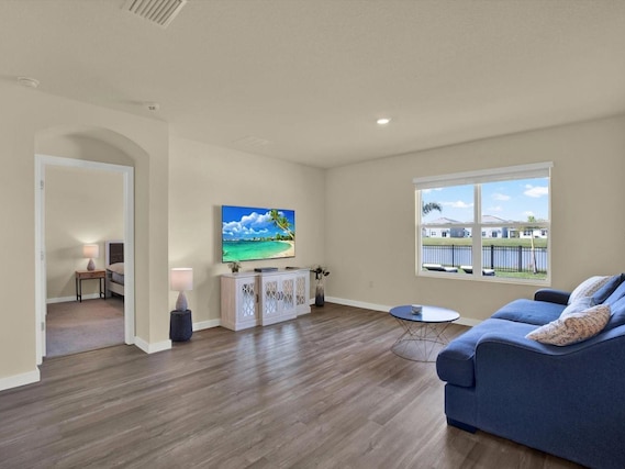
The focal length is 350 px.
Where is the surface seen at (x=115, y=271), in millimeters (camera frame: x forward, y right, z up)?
(6853, -3808, -724)

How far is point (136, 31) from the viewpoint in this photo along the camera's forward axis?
2.23 m

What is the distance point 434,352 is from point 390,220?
8.13ft

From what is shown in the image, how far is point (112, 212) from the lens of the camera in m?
7.60

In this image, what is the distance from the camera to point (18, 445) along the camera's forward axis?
2217mm

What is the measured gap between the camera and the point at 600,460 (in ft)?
6.16

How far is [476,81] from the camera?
2.94 meters

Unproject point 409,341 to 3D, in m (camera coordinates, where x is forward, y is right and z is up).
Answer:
(4.22, 1.16, -1.28)

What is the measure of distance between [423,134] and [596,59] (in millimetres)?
2000

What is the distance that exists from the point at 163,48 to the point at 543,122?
401cm

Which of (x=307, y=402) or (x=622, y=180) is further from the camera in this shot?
(x=622, y=180)

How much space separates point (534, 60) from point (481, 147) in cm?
227

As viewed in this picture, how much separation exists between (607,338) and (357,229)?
4.47 meters

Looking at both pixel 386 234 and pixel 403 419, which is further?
pixel 386 234

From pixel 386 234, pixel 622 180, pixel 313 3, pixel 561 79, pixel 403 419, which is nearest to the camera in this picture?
pixel 313 3

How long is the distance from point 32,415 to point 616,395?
3.72m

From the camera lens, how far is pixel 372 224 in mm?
5991

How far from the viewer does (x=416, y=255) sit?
5.48 meters

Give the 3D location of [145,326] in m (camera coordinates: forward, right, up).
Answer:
(3.96, -1.87, -1.03)

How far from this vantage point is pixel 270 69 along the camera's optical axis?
108 inches

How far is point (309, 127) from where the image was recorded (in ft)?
13.7

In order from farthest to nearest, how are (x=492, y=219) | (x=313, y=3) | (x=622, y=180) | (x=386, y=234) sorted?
(x=386, y=234) → (x=492, y=219) → (x=622, y=180) → (x=313, y=3)

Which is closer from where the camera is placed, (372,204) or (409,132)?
(409,132)
